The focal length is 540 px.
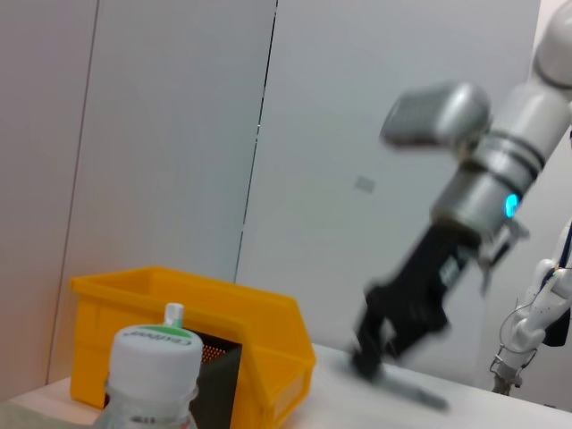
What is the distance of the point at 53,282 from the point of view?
0.556 metres

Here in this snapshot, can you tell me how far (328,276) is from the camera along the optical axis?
3.002 feet

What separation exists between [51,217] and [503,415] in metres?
0.593

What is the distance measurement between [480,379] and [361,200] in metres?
1.852

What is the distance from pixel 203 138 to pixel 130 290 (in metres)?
0.269

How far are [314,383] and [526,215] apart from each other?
78.70 inches

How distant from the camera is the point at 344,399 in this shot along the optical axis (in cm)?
67.4

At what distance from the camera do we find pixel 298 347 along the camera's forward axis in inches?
23.39

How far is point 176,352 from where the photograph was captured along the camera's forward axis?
0.181m

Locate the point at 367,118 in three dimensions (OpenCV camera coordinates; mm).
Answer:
(143, -161, 887)

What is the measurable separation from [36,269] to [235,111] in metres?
0.434

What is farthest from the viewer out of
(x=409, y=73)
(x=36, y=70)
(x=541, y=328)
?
(x=541, y=328)

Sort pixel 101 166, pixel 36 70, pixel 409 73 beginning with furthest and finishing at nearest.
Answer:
pixel 409 73
pixel 101 166
pixel 36 70

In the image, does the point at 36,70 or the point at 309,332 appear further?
the point at 309,332

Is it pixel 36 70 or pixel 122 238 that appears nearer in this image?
pixel 36 70

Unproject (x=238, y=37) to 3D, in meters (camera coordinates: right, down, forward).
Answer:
(-0.064, -0.275, 0.834)

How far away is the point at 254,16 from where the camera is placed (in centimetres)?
87.6

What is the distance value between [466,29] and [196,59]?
0.412 m

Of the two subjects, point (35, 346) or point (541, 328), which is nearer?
point (35, 346)

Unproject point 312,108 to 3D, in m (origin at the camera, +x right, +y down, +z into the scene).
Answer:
(0.054, -0.184, 0.920)

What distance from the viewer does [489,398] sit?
76.5 centimetres

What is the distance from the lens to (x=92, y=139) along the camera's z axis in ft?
1.876

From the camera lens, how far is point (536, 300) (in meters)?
2.088
